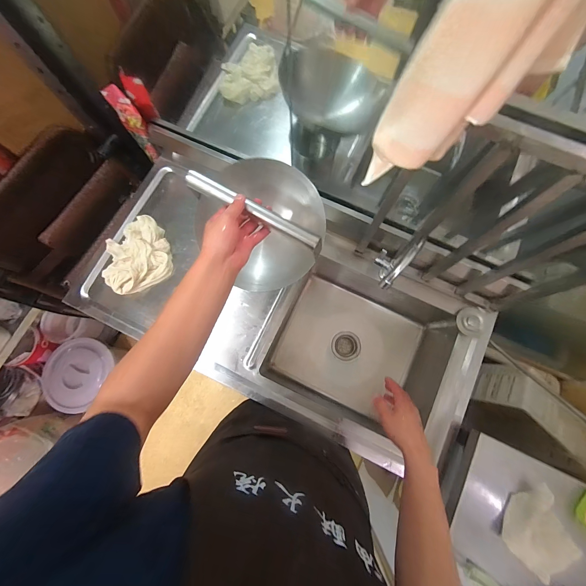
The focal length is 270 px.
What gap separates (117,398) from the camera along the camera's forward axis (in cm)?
33.4

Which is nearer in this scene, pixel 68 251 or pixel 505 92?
pixel 505 92

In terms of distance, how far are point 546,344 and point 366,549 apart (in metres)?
1.373

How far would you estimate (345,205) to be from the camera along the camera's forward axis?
75.6cm

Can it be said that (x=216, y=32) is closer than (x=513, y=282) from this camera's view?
No

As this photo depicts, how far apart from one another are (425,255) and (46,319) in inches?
75.30

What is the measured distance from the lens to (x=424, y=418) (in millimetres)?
759

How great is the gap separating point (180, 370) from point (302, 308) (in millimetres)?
682

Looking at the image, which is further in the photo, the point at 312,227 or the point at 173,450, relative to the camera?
the point at 173,450

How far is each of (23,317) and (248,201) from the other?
3.873ft

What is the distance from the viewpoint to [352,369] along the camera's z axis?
1008 millimetres

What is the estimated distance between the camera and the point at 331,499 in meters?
0.384

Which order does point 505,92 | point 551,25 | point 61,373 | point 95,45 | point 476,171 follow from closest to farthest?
1. point 551,25
2. point 505,92
3. point 476,171
4. point 95,45
5. point 61,373

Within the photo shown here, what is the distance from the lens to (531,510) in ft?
2.017

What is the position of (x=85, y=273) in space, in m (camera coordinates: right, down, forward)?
(-0.655, -0.062, 0.853)

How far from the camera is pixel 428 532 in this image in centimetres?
39.7

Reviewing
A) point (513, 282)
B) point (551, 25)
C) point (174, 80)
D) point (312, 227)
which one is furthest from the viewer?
point (174, 80)

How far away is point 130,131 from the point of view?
0.843m

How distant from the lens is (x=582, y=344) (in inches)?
43.21

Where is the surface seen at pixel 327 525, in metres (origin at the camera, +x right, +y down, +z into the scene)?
(0.043, 0.287, 0.335)

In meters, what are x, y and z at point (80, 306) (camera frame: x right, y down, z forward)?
(-0.659, 0.041, 0.839)

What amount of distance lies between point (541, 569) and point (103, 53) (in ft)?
5.935

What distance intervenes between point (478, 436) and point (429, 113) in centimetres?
73.4
